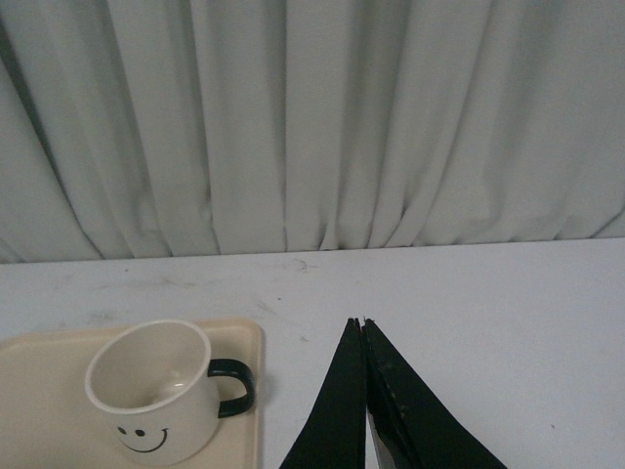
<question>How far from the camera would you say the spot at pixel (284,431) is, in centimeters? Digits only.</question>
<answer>34.8</answer>
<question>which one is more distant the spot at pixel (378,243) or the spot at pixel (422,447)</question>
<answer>spot at pixel (378,243)</answer>
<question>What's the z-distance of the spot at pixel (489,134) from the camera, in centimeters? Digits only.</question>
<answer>47.4</answer>
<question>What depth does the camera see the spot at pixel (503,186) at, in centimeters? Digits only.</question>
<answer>52.3</answer>
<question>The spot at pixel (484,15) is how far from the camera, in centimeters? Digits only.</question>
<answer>38.5</answer>
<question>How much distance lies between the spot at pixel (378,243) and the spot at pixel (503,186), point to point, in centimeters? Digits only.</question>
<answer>18.7</answer>
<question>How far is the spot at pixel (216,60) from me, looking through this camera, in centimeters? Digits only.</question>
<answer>39.5</answer>
